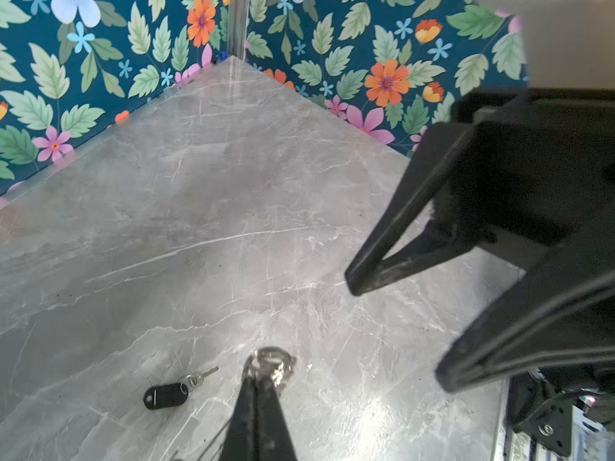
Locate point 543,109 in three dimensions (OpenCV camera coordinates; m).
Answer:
(0.083, -0.041, 0.117)

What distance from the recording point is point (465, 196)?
0.467ft

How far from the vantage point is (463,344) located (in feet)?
0.293

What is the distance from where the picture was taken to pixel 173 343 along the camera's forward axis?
314 mm

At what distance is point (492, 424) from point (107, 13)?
0.763 metres

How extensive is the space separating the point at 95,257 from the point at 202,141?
0.855 feet

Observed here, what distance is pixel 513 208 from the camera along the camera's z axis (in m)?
0.141

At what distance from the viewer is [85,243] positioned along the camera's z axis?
33.5 centimetres

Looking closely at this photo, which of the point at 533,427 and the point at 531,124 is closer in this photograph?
the point at 531,124

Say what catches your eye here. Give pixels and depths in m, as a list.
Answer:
- black key tag (165, 396): 0.284 m

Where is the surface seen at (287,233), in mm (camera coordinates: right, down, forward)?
(-37, 6, 441)

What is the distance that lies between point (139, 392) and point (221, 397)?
93mm

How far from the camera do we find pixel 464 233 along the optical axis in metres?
0.153

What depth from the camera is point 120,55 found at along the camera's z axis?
1.392 ft

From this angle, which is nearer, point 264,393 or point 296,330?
point 264,393

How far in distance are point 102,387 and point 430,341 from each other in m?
0.427

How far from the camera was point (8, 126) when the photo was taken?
0.318 metres

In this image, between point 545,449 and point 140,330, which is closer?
point 140,330
